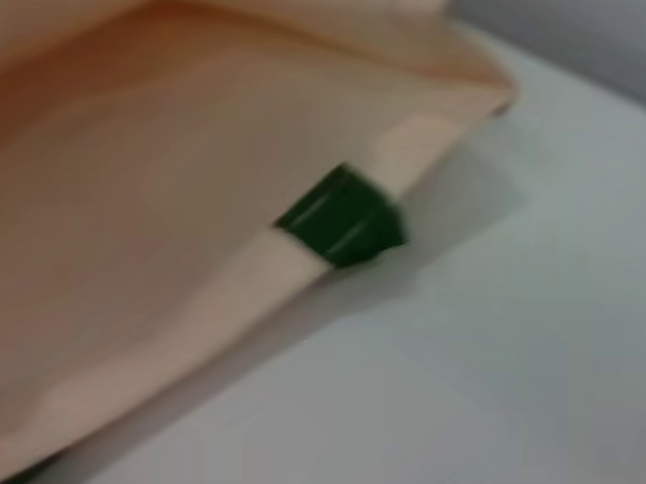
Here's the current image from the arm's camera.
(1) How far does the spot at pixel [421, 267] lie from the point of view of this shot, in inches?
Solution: Approx. 15.3 in
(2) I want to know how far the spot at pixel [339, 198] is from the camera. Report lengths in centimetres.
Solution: Approx. 40.6 cm
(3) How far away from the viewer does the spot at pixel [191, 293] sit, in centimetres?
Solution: Approx. 38.1 cm
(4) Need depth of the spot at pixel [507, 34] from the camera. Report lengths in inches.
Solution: Approx. 21.2 in
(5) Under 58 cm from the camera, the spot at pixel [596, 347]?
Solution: Yes
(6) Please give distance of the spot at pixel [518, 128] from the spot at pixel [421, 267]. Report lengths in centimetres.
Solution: Approx. 10.2 cm
